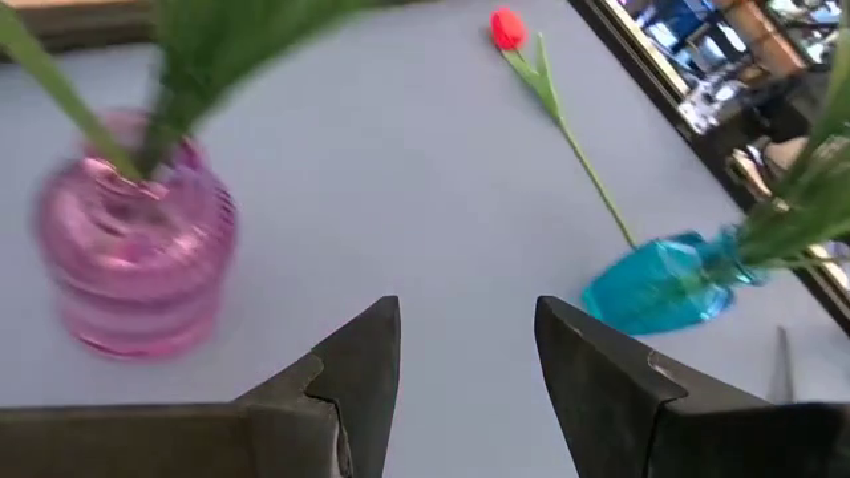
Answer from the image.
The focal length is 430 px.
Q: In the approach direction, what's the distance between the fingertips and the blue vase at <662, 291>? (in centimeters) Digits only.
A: 19.1
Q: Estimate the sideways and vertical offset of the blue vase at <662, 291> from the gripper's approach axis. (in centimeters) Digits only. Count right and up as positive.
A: +16.2, -8.7
